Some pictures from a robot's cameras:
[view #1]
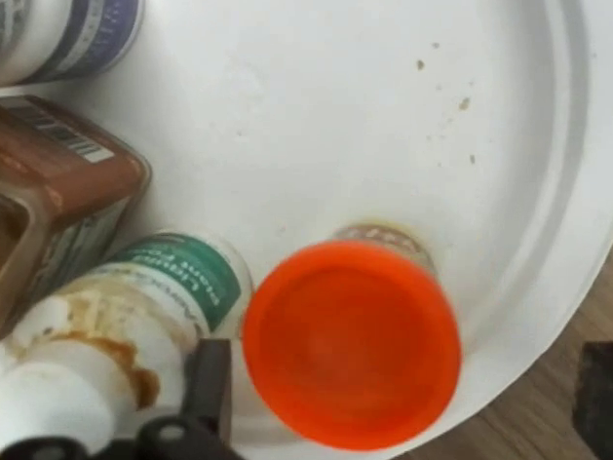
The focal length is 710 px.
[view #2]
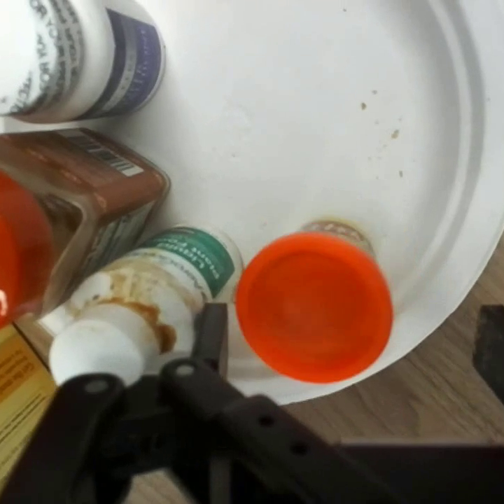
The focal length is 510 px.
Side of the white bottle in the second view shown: left.
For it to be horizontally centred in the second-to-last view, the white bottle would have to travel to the right.
